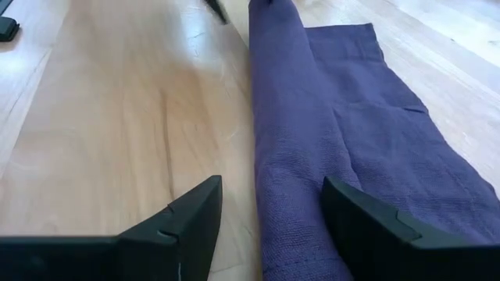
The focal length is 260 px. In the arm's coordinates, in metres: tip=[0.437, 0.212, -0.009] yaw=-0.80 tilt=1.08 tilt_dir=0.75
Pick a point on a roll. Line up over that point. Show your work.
Roll: pixel (285, 148)
Where the gripper would land: (275, 184)
Offset right in the picture ≈ 0.006 m
Offset up in the picture ≈ 0.018 m
Picture right, in the arm's axes = (cos(yaw), sin(yaw)) = (cos(-0.80), sin(-0.80)) = (0.697, -0.717)
Picture up, in the arm's axes = (-sin(yaw), cos(yaw)) = (0.717, 0.697)
Move = offset right · picture right + offset up · picture up = 0.006 · (0.697, -0.717) + 0.018 · (0.717, 0.697) = (0.017, 0.008) m
Goal = tip + move = (0.437, 0.212) + (0.017, 0.008) = (0.454, 0.220) m
Distance to move = √(0.017² + 0.008²) = 0.019 m
Lined up already (within 0.02 m)? 0.019 < 0.02, so yes
